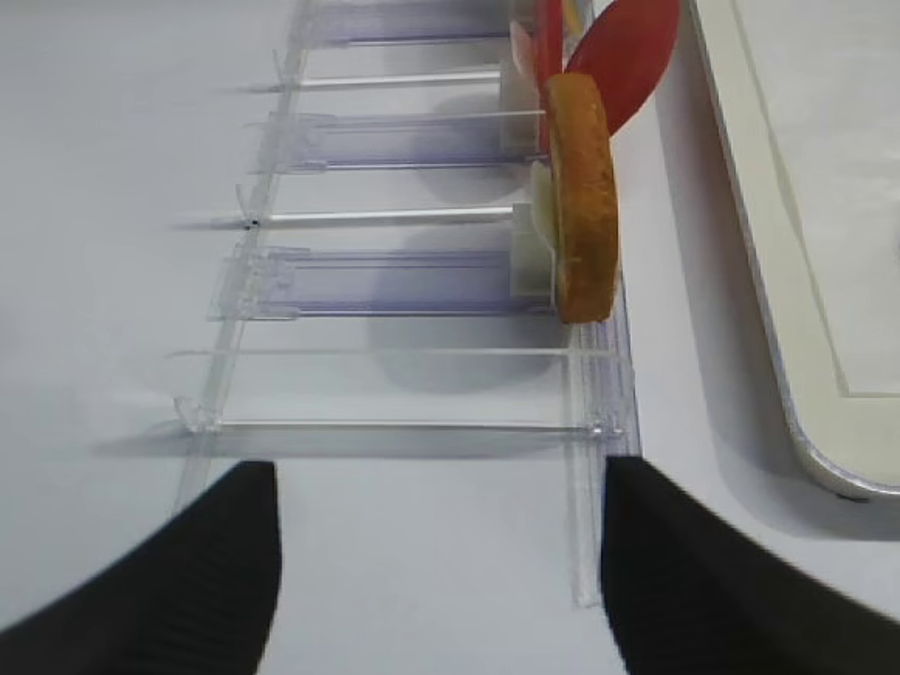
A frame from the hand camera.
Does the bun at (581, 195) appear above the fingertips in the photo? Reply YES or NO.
YES.
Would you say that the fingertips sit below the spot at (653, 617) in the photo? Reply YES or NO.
NO.
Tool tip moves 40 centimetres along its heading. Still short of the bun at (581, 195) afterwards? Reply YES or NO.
NO
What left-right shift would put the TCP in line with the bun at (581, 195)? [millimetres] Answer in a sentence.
I need to move sideways to line up with the bun at (581, 195), and the move is 55 millimetres to the right.
